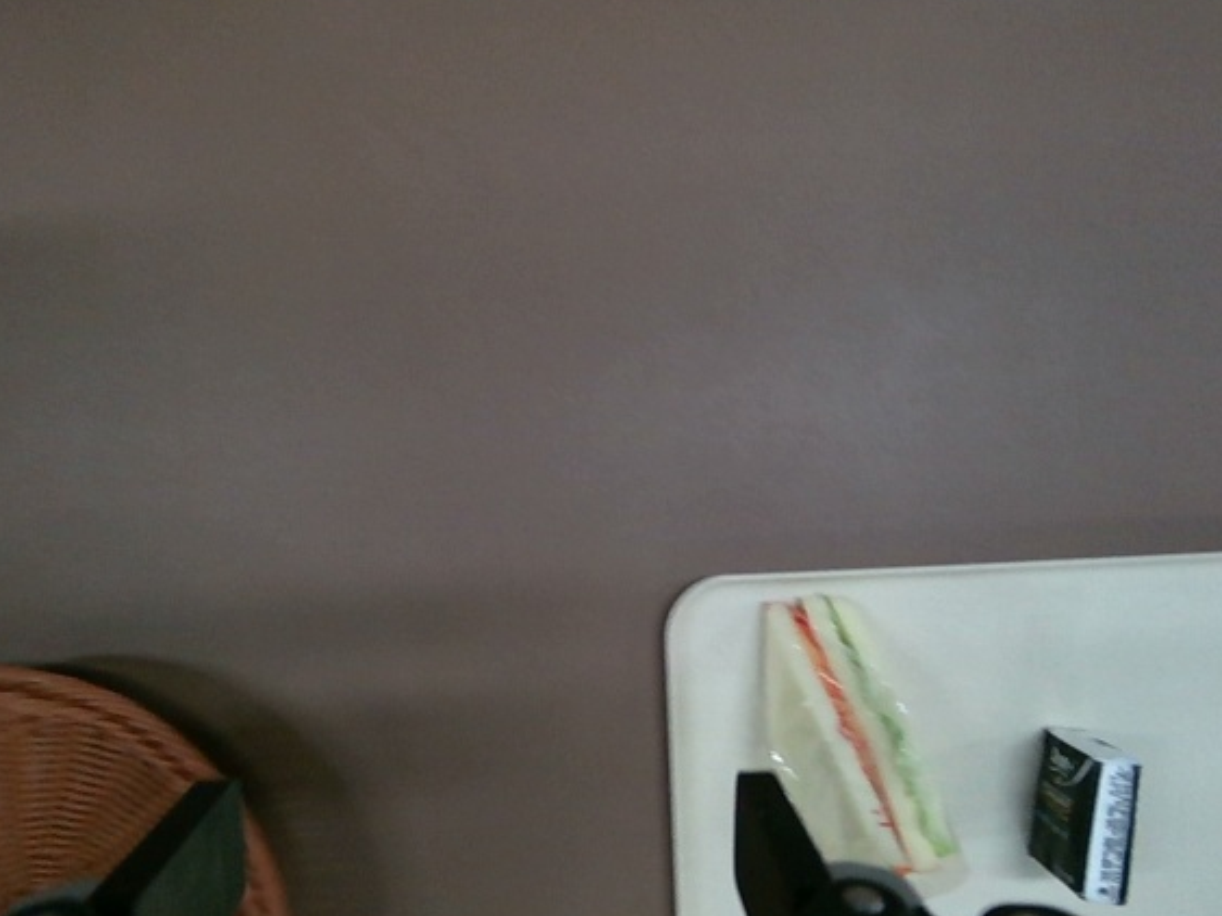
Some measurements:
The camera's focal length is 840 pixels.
Question: Width of the small black-and-white packet @ column 1084, row 812 greater than 2.1 cm? Return a boolean.
Answer: true

Question: What length does the small black-and-white packet @ column 1084, row 812 have (centimetres)? Round it.
Answer: roughly 8 cm

Question: The beige tray @ column 1186, row 619 is how far from the camera (centimetres)? Round it.
Answer: roughly 46 cm

Question: Quick check: how far is the small black-and-white packet @ column 1084, row 812 from the reddish-brown wicker basket @ column 11, row 795 (centimetres)? Round it.
Answer: roughly 56 cm

Question: How far back from the lens is the small black-and-white packet @ column 1084, row 812 (centimetres)? Round it.
Answer: roughly 42 cm

Question: I'd like the distance from the camera to the reddish-brown wicker basket @ column 11, row 795. Report lengths in centimetres. Round it.
Answer: roughly 45 cm

